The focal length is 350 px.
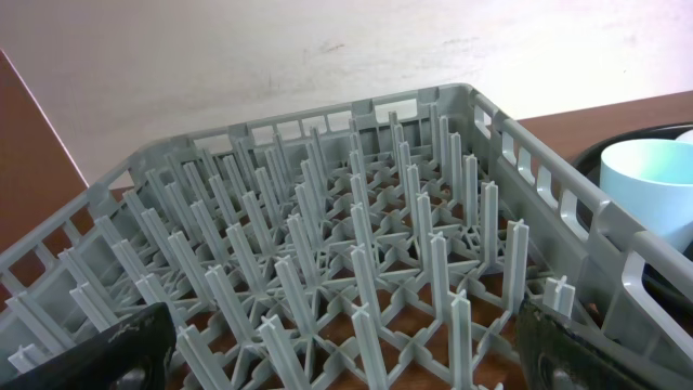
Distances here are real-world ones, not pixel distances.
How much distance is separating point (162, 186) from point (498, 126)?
0.425m

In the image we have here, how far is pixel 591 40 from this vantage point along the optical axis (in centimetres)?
53.1

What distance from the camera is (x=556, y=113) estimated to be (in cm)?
59.1

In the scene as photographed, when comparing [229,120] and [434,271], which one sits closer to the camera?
[434,271]

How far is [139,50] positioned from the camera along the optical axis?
1.800 ft

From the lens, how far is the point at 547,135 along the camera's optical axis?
0.528 metres

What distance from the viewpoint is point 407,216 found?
41.0 centimetres

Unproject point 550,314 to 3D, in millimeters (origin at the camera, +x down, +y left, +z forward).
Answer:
(27, -47, 81)

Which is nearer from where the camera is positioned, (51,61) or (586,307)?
(586,307)

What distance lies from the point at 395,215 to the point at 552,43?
393 millimetres

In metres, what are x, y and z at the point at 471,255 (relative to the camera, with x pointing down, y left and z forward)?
(0.054, -0.114, 0.321)

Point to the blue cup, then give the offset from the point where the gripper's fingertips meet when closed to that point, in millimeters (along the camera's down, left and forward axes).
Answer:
(650,184), offset (-42, -217, 153)

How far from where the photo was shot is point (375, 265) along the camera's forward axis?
1.091 feet

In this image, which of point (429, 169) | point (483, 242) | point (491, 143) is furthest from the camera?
point (429, 169)

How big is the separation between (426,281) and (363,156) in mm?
237

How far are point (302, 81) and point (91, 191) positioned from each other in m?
0.332

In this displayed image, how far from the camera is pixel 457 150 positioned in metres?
0.378

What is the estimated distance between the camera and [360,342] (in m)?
0.199
